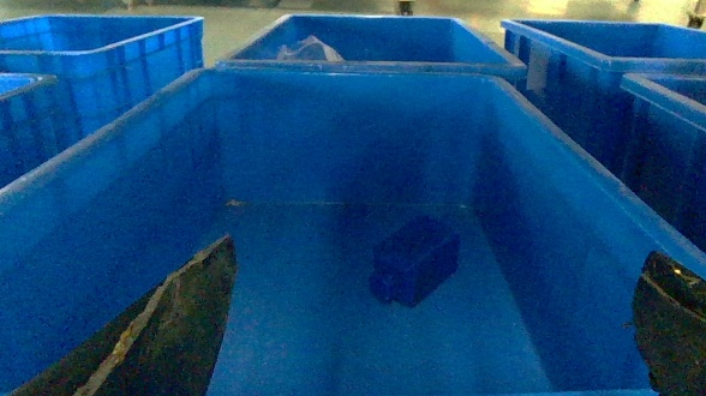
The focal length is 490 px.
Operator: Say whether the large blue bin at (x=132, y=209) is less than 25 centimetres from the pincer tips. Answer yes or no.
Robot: no
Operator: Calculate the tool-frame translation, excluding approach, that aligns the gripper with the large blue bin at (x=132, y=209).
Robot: 19.7 centimetres left, 13.8 centimetres down
